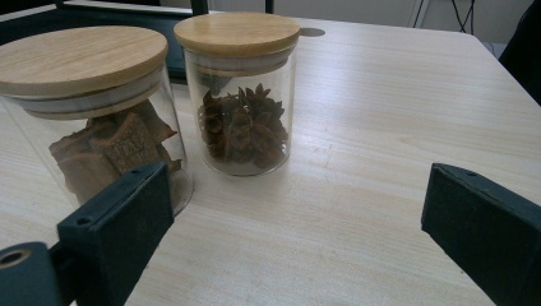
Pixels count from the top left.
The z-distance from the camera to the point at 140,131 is 11.6 cm.
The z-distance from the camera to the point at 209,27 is 14.8 cm.
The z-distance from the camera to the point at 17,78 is 9.1 cm.
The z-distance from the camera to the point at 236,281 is 12.9 cm.
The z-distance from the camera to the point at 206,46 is 12.9 cm.
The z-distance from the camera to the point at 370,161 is 19.5 cm.
